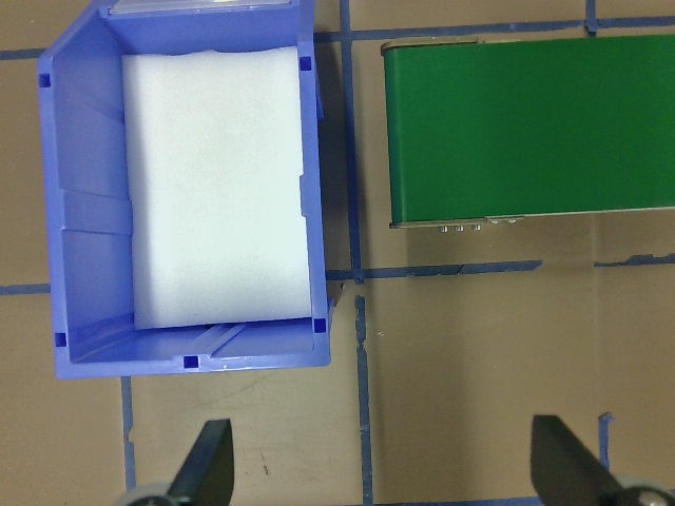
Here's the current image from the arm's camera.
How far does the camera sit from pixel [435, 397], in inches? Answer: 19.5 in
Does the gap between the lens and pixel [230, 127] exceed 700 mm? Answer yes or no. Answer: No
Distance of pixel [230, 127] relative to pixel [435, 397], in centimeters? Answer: 33.4 cm
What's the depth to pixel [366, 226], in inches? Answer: 19.4 in
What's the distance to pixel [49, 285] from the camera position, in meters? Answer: 0.500 m
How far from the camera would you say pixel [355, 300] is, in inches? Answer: 19.4 in
